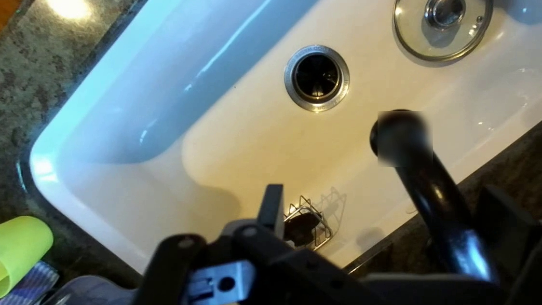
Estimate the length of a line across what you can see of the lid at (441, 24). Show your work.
Physical size ≈ 14.9 cm
Opposite edges: (394, 24), (488, 24)
Size in pixels = 488 - 394 = 94 px
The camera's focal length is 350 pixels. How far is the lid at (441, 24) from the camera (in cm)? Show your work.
Depth = focal length * physical size / size in pixels = 350 * 14.9 / 94 = 55.5 cm
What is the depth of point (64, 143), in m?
0.481
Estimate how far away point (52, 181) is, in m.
0.484
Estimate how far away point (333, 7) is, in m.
0.581
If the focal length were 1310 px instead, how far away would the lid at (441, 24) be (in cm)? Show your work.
Depth = focal length * physical size / size in pixels = 1310 * 14.9 / 94 = 207.6 cm
